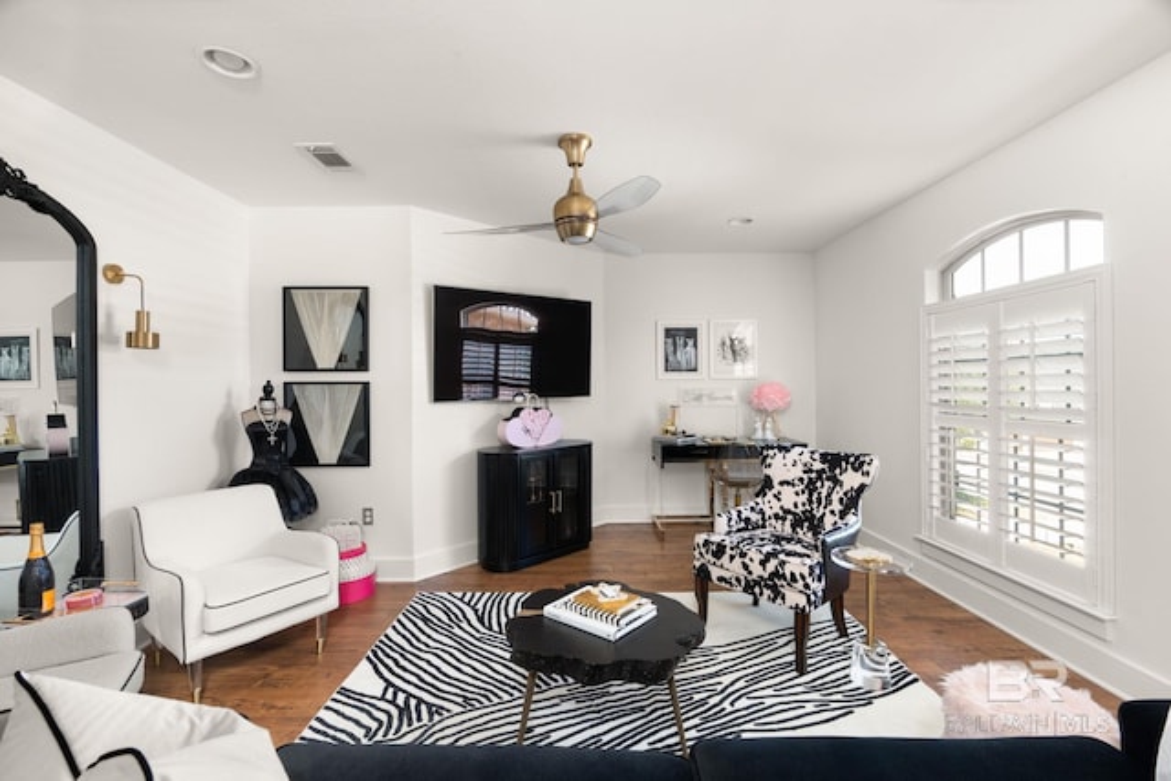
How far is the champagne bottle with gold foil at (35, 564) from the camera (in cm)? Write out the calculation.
Opposite edges: (36, 522), (36, 617)
Physical size ≈ 33.7 cm
Apparent size = 617 − 522 = 95 px
Focal length ≈ 520 px
Depth = focal length × physical size / apparent size = 520 × 33.7 / 95 = 184.5 cm
